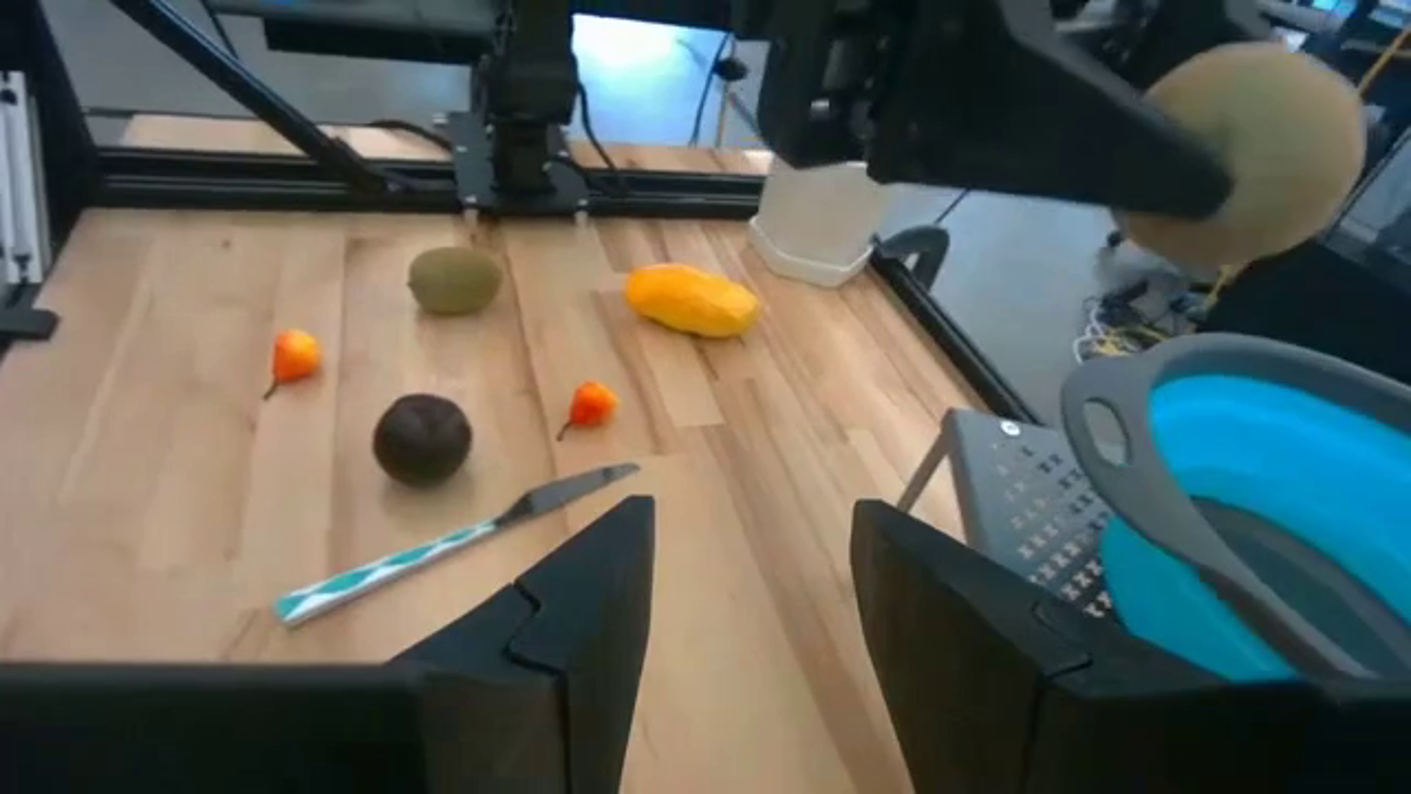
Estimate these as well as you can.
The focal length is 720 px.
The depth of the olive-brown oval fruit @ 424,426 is 0.43 m.
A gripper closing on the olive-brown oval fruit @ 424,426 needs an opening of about 0.06 m.
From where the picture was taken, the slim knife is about 0.38 m away.
